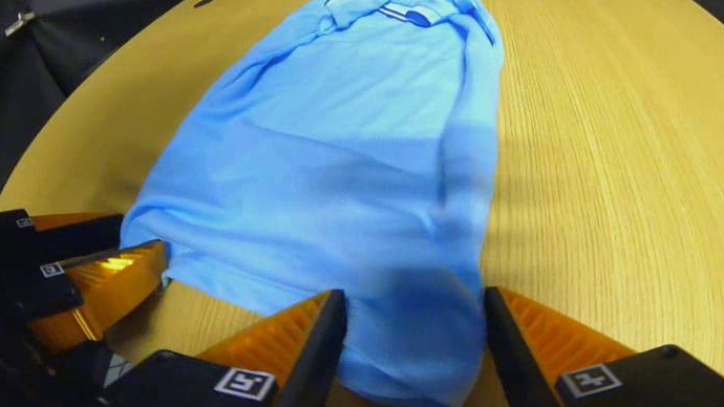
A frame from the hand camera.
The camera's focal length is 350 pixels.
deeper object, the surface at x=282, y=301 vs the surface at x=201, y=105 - the surface at x=201, y=105
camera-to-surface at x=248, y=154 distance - 0.232 metres
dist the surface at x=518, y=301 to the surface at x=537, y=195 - 0.078 metres
